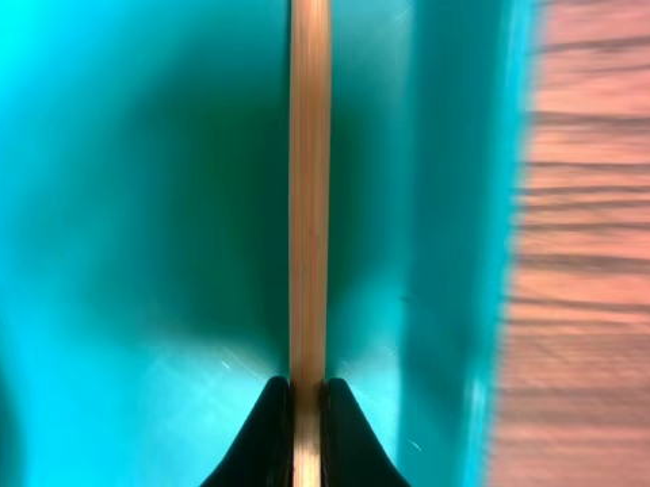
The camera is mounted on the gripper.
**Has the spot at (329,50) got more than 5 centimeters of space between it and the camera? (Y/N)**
Y

